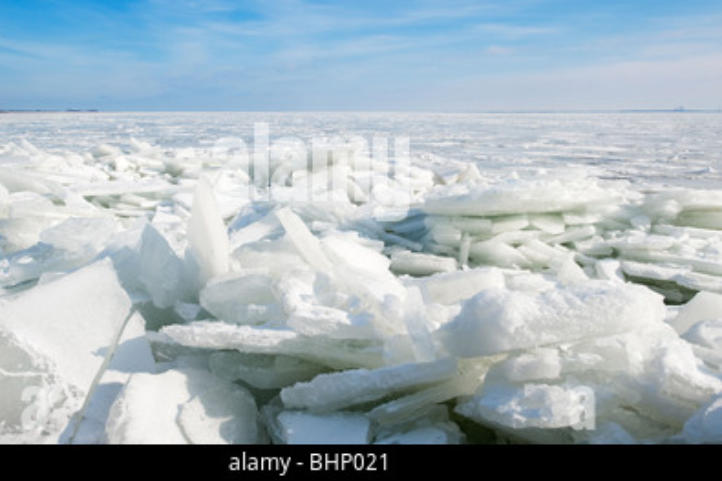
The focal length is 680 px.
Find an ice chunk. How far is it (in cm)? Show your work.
Pixel: (271, 342)
Opposite edges: (150, 333), (381, 355)
Apparent size = √((381 - 150)² + (355 - 333)²) = 232 px
Actual size ≈ 68.0 cm
Depth = focal length × actual size / apparent size = 680 × 68.0 / 232 = 199.3 cm
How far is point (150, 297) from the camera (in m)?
2.451
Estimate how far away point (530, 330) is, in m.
1.798
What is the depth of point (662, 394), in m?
1.795
